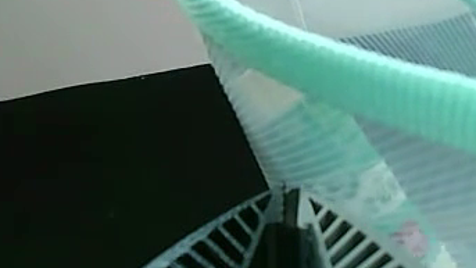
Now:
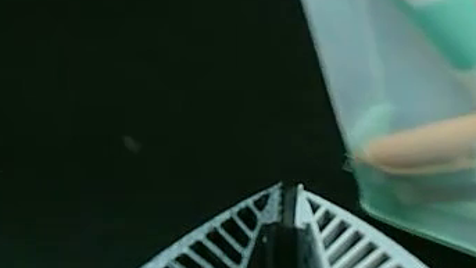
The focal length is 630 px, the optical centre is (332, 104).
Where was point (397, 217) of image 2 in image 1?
out of view
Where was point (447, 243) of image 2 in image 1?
out of view
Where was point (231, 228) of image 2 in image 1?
on the gripper
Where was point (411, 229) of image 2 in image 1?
out of view
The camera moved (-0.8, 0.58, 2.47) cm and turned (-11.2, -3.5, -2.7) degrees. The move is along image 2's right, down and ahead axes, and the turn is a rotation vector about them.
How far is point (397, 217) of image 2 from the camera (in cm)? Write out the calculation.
Same point in image 1: out of view, so can't triangulate
Depth by eye ≈ 25.4 cm
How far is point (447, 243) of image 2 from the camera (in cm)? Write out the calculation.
Same point in image 1: out of view, so can't triangulate
Depth by eye ≈ 24.4 cm
